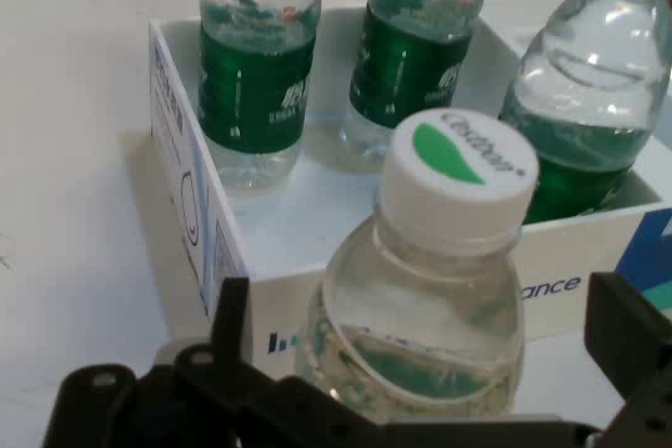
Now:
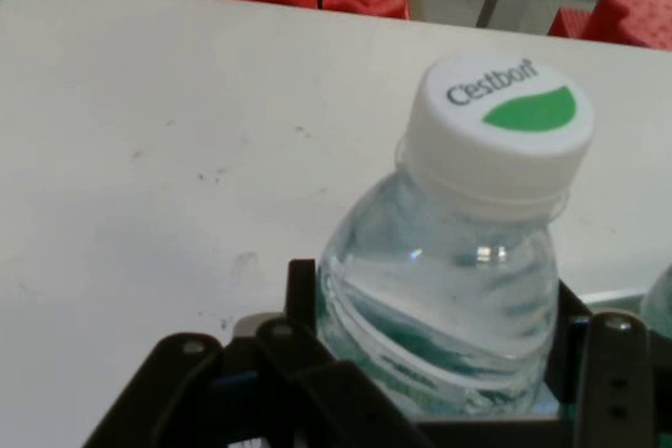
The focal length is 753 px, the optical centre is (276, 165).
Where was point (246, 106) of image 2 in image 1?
out of view
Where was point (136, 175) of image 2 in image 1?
[94, 13]
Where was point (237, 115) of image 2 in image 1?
out of view
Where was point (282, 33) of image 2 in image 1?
out of view
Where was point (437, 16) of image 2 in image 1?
hidden
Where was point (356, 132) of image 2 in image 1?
out of view
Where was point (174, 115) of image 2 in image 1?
out of view
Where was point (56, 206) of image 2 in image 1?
[40, 28]
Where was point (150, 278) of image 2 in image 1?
[105, 61]
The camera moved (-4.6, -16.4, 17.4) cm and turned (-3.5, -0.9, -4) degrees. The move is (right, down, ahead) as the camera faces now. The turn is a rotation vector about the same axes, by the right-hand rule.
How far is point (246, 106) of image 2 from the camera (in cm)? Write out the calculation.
In image 1: out of view, so can't triangulate
Estimated depth ≈ 44.0 cm
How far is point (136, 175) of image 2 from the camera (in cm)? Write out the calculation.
In image 1: (94, 13)
Lens distortion: small
Without the rotation = (94, 13) rotated by (3.5, 0.9, 4) degrees = (117, -47)
Shift in y = -47 - 175 = -222 px
Pixels from centre = -47 - 165 = -212 px
Depth = (focal length * move down - pixels from centre * move ahead) / shift = (753 * (-16.4) - (-212) * 17.4) / (-222) = (-12349.2 - (-3688.8)) / (-222) = -8660.4 / (-222) = 39.0 cm
